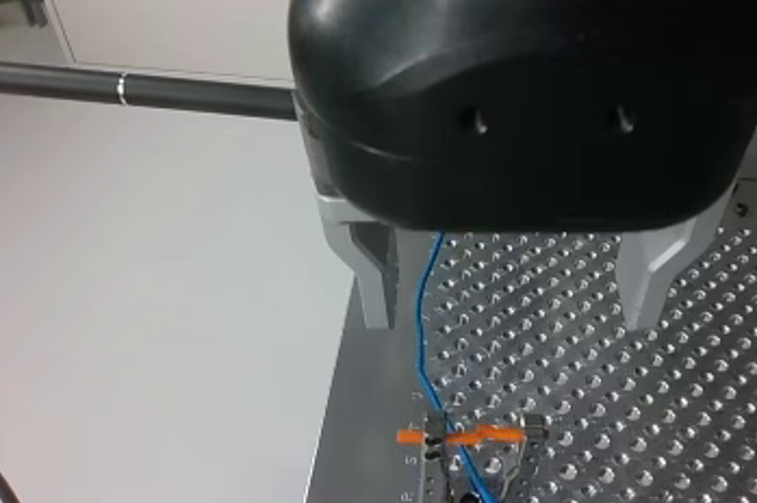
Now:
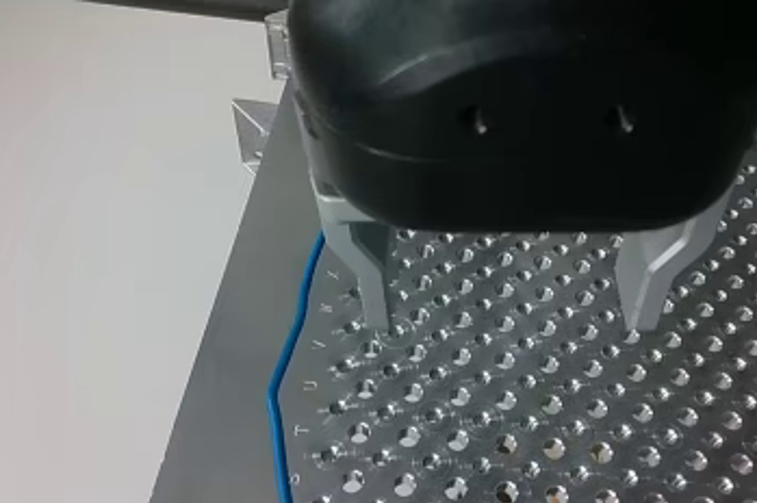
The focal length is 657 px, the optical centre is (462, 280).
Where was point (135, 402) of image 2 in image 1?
[291, 409]
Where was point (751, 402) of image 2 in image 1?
[751, 408]
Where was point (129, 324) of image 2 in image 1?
[279, 354]
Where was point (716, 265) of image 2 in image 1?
[721, 307]
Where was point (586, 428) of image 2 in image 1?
[625, 426]
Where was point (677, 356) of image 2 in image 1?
[693, 375]
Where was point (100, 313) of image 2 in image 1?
[258, 347]
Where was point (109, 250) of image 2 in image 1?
[257, 302]
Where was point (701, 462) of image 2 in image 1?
[714, 452]
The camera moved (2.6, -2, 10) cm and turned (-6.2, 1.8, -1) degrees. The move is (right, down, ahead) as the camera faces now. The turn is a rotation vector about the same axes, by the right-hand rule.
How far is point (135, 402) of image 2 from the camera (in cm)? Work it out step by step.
Same point in image 1: (291, 409)
Lens distortion: small
Without the rotation = (291, 409) rotated by (6.2, -1.8, 1) degrees = (270, 334)
Disparity in x = 270 - 135 = 135 px
Pixels from centre = 270 - 462 = -192 px
Depth = (focal length * move right - pixels from centre * move ahead) / disparity = (657 * 2.6 - (-192) * 10) / 135 = (1708.2 - (-1920)) / 135 = 3628.2 / 135 = 26.9 cm
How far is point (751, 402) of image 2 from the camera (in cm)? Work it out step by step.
Same point in image 1: (751, 408)
Lens distortion: small
Without the rotation = (751, 408) rotated by (6.2, -1.8, 1) degrees = (721, 339)
Disparity in y = 339 - 402 = -63 px
Pixels from centre = 339 - 280 = 59 px
Depth = (focal length * move down - pixels from centre * move ahead) / disparity = (657 * (-2) - 59 * 10) / (-63) = (-1314 - 590) / (-63) = -1904 / (-63) = 30.2 cm
